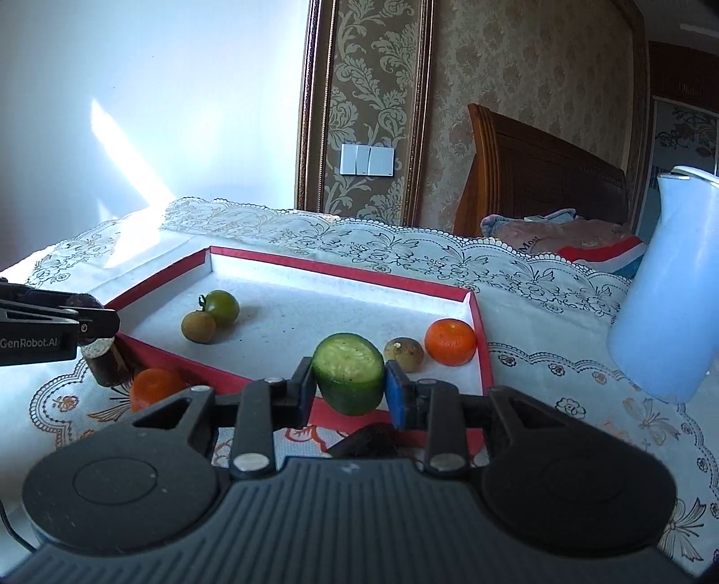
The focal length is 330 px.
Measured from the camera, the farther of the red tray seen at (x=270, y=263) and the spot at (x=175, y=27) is the spot at (x=175, y=27).
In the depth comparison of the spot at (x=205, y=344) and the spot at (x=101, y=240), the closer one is the spot at (x=205, y=344).
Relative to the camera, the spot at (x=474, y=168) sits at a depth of 43.4 in.
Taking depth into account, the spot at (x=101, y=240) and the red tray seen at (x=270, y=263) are 14.7 in apart.
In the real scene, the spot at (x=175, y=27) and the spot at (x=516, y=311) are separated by 40.1 in, point to point.
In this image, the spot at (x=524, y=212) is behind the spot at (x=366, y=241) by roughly 25.6 in.
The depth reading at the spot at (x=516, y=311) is 14.2 in.
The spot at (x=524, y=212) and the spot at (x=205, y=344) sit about 50.9 in from each other.
